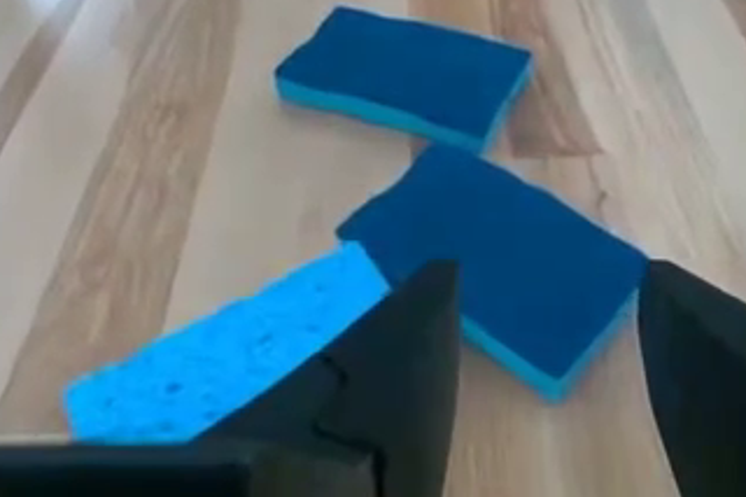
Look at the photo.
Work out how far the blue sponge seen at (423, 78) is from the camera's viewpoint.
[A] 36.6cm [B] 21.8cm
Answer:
A
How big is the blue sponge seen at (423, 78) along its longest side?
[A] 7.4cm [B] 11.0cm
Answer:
B
